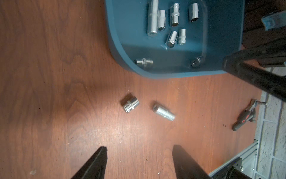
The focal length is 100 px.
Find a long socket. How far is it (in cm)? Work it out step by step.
Pixel: (164, 112)
Endpoints: (153, 105), (174, 119)
Size in the image = √((174 - 153)² + (119 - 105)²) = 25 px
Actual size ≈ 5.1 cm
Depth = focal length × actual size / size in the image = 100 × 5.1 / 25 = 20.4 cm
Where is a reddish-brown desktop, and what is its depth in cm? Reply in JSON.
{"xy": [46, 77], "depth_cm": 11.9}
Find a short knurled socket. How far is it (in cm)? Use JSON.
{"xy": [129, 104], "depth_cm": 15.6}
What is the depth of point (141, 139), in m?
0.19
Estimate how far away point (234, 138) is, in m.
0.39
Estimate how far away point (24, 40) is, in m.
0.11
